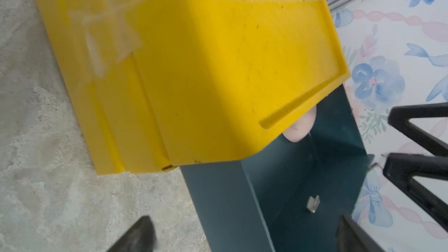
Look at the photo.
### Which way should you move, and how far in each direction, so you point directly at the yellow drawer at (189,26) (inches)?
Adjust 1.1 inches left and 2.5 inches up.

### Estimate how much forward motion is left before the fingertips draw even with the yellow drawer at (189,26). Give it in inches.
1.9 inches along the approach axis.

